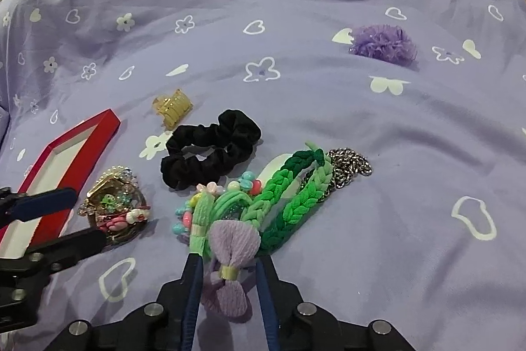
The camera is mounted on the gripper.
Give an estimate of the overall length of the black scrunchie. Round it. 9 centimetres.
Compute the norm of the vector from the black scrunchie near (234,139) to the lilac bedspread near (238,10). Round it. 33 centimetres.
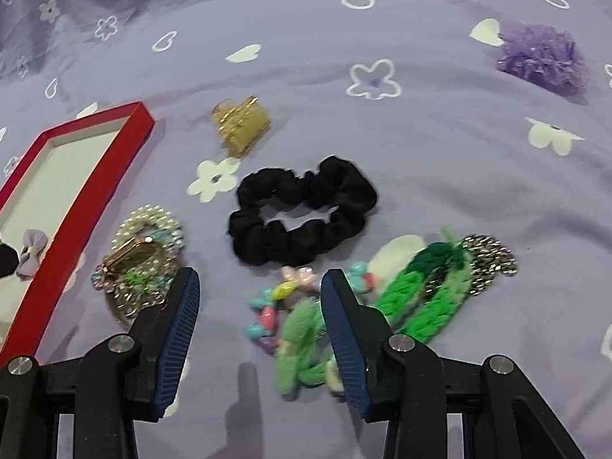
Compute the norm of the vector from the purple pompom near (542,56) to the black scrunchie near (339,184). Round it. 19 centimetres.
